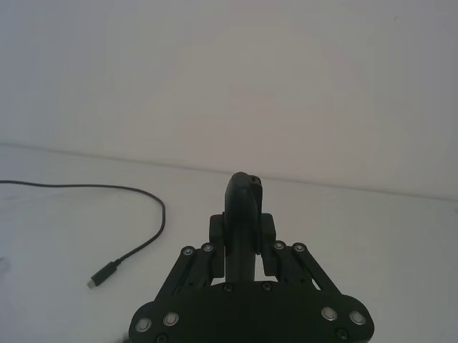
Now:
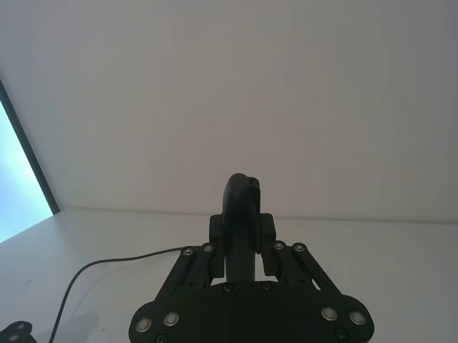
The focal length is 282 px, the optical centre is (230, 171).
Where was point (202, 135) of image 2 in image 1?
[143, 71]
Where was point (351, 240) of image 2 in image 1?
[276, 193]
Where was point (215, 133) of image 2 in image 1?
[157, 72]
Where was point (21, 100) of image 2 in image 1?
out of view
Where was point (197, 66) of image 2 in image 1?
out of view
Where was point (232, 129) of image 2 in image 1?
[177, 70]
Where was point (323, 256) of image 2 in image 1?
hidden
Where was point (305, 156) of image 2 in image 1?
[245, 109]
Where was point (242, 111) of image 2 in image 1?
[189, 52]
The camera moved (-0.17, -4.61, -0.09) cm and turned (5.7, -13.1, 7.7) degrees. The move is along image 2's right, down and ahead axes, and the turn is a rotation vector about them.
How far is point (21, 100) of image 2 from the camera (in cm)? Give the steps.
In image 1: out of view, so can't triangulate
Depth ≈ 69.5 cm
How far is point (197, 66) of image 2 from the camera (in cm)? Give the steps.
In image 1: out of view, so can't triangulate
Depth ≈ 52.0 cm
